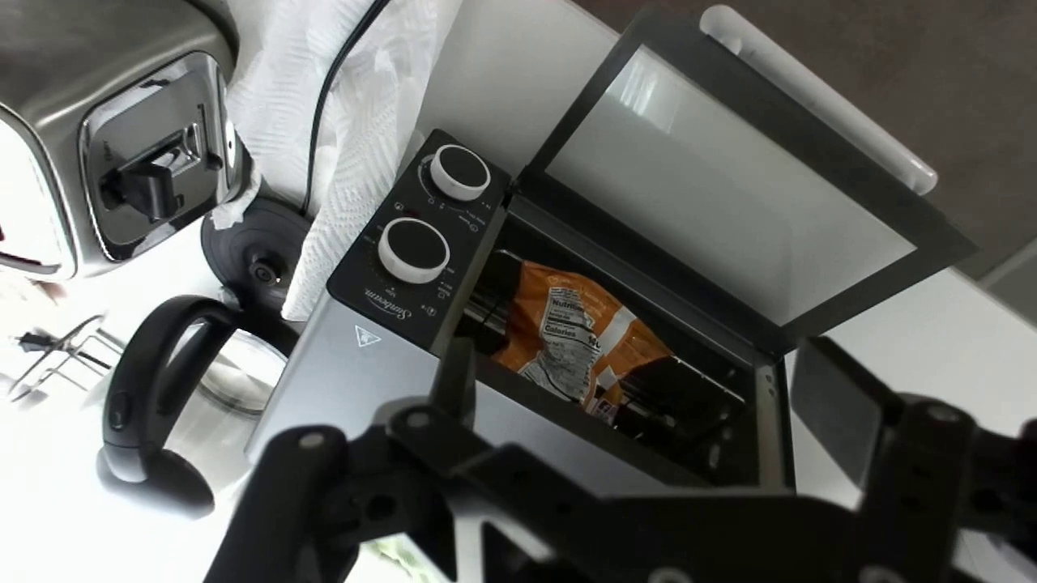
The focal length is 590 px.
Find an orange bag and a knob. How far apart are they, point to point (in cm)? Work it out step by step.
Orange bag: pixel (581, 341), depth: about 41.8 cm
Knob: pixel (411, 245), depth: about 35.5 cm
Gap across the image: about 12.4 cm
Depth gap = 41.8 - 35.5 = 6.3 cm
Total distance = sqrt(gap across the image^2 + depth gap^2) = sqrt(12.4^2 + 6.3^2) = 13.9 cm
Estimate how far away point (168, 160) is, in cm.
44.1
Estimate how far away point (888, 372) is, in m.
0.55
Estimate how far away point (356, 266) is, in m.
0.35
